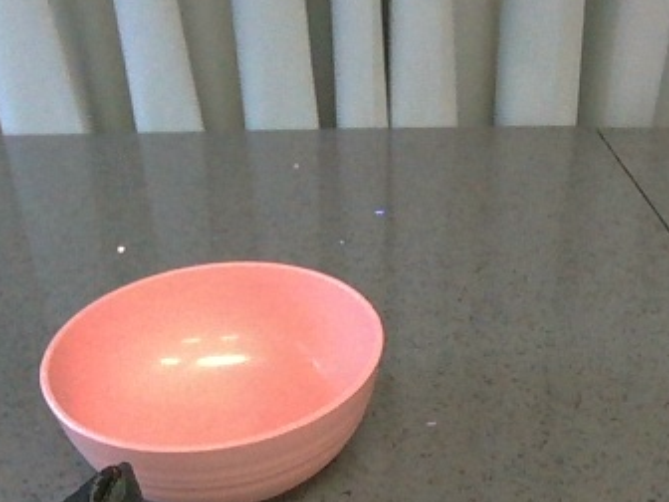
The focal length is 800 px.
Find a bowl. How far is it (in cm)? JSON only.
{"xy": [216, 383], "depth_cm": 38.0}
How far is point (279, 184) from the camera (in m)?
0.61
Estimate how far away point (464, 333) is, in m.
0.42
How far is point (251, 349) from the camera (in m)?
0.39
